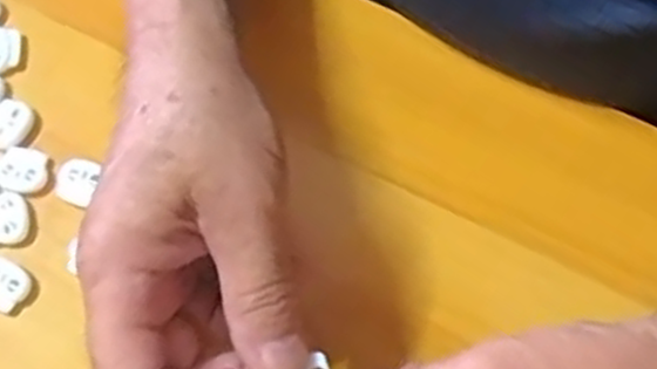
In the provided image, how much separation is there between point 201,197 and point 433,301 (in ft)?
0.406

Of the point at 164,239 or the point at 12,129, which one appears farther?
the point at 12,129

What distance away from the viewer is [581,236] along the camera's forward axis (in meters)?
0.363

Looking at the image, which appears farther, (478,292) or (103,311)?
(478,292)

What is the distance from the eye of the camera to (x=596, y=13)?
0.337 metres

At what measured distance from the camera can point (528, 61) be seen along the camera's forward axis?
1.249ft

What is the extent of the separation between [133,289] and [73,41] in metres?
0.187

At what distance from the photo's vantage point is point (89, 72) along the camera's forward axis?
41.7 cm

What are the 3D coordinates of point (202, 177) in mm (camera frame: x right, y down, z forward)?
(-40, -2, 276)

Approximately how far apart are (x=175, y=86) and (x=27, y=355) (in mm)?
141

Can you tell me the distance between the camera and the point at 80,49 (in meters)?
0.417

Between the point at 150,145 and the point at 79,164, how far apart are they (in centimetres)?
10.2

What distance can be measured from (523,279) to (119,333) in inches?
6.68

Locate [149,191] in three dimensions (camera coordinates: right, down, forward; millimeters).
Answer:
(-56, 2, 276)

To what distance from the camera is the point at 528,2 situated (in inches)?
13.82

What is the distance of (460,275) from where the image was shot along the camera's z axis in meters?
0.361

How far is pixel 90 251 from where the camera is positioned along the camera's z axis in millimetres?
275

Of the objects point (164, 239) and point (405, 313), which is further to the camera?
point (405, 313)

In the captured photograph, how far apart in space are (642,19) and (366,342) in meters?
0.161

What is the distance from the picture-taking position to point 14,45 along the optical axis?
1.280ft

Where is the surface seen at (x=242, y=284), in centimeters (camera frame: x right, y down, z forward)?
(-2.8, 3.2, 28.1)
